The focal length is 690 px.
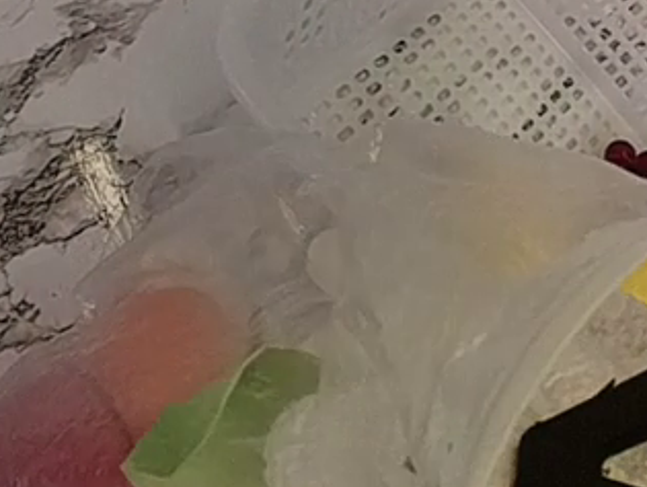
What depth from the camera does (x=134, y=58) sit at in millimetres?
355

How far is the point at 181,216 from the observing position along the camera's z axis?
1.106 feet

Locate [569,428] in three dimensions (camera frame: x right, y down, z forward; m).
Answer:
(0.041, 0.033, 0.111)

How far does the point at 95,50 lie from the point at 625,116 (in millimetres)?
330

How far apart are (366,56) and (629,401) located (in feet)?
1.017

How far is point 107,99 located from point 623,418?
0.309 m

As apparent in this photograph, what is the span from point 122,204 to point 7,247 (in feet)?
0.207

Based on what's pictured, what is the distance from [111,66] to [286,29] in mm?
112

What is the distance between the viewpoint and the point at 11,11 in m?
0.341

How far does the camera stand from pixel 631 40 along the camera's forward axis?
388mm

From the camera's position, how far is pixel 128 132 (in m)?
0.347

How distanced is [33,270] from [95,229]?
37 millimetres

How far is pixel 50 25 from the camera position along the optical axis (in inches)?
13.61

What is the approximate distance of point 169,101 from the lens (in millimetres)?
356

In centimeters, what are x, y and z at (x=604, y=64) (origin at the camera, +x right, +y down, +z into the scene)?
(18.1, -11.5, 41.1)

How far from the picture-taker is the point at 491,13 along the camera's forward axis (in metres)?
0.413

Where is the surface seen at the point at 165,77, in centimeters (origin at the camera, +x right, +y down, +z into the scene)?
(-8.6, -8.6, 35.8)

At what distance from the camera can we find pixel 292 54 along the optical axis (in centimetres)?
32.0
